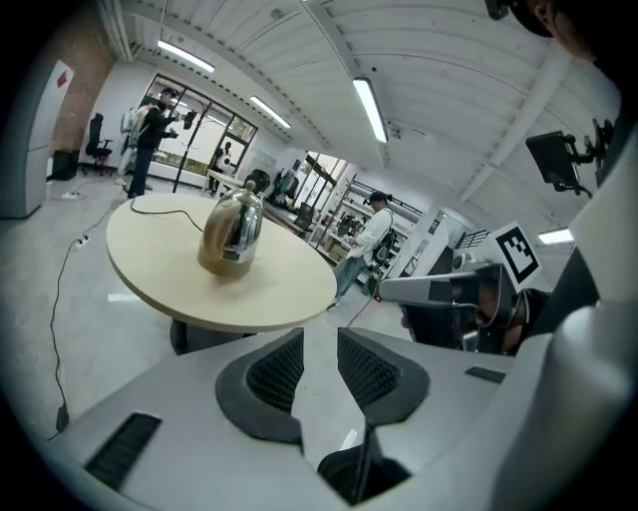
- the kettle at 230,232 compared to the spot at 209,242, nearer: The spot at 209,242
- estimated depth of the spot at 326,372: 102.0 cm
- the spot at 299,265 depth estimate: 66.5 cm
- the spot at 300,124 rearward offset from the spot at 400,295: 295.8 cm
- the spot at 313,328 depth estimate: 141.9 cm
